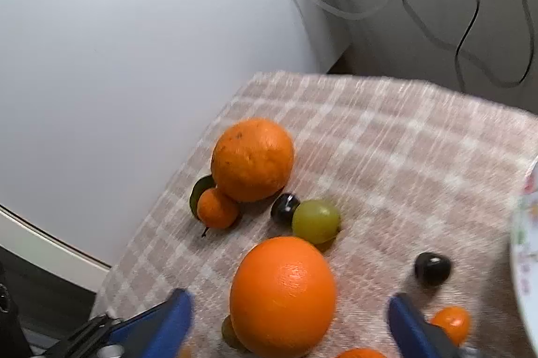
Any idea how wide the fruit group at 283,290 is? Answer in centimeters. No need to be exact. Answer: ~6 cm
So how far away from us is the fruit group at 283,290 in this picture? Answer in centimeters. No need to be exact. Answer: ~14 cm
